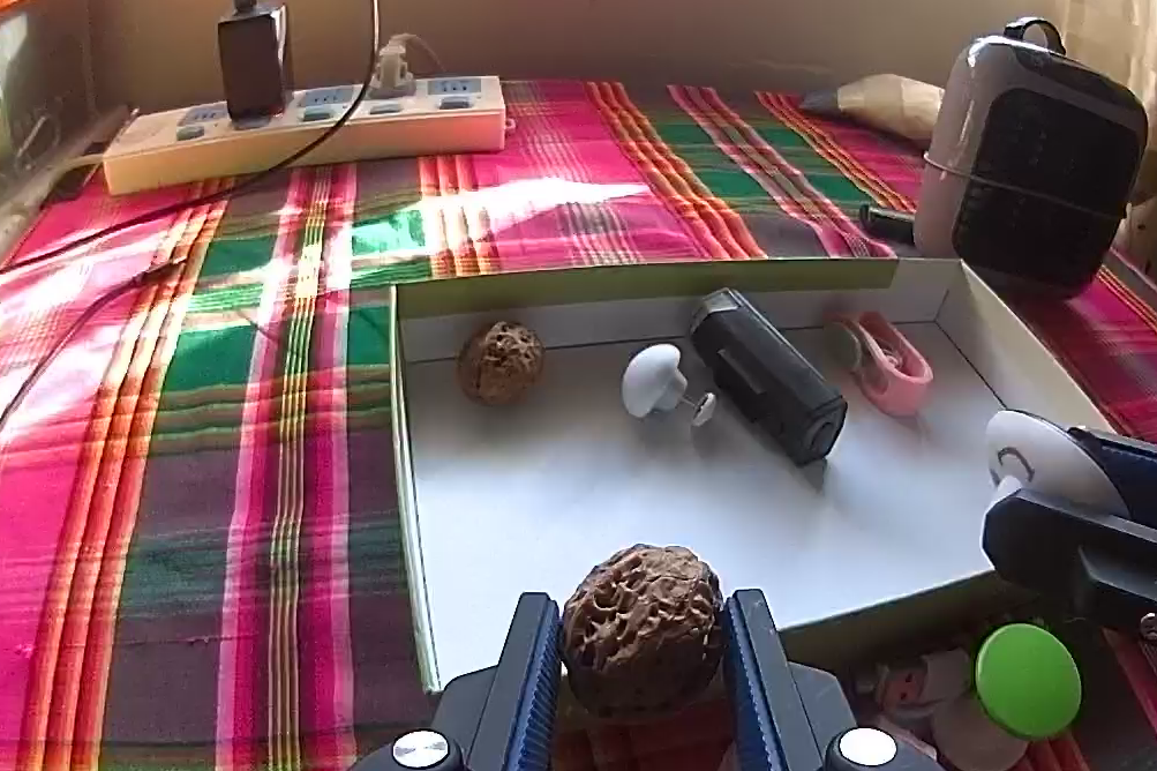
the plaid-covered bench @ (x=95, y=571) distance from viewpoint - 16.9 centimetres
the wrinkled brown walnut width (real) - 2.5 centimetres
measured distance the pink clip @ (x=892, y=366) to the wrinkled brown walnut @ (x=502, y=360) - 14.1 centimetres
